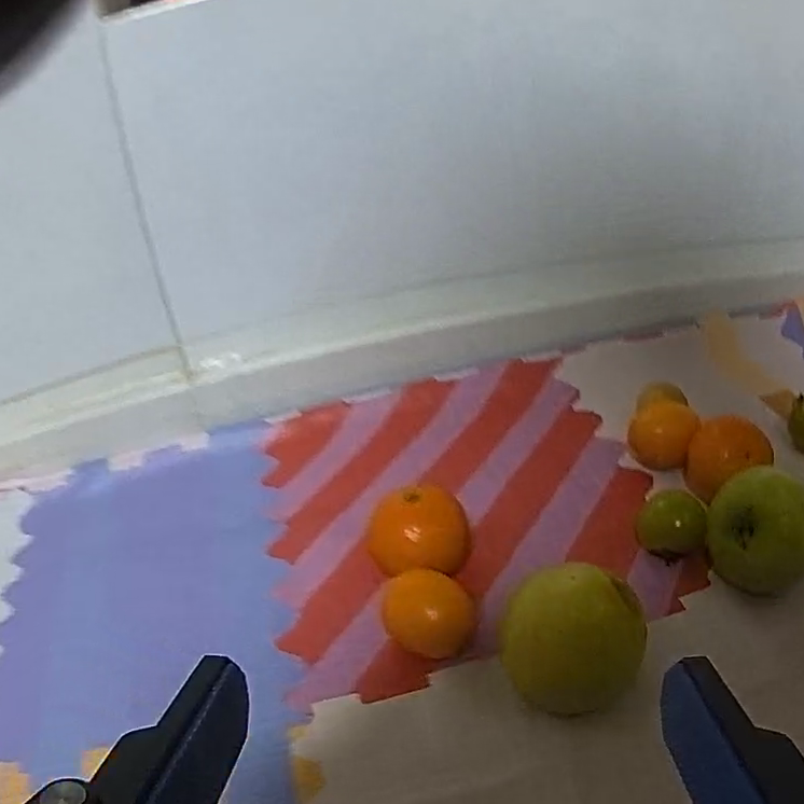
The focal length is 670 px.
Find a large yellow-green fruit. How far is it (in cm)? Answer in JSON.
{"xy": [571, 636], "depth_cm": 19.6}
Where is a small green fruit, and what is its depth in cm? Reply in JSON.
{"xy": [674, 520], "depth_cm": 25.5}
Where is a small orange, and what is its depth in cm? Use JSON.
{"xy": [428, 612], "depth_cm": 22.9}
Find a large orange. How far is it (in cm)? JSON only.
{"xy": [728, 446], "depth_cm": 26.9}
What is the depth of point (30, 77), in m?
0.224
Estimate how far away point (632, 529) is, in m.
0.283
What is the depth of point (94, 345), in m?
0.322
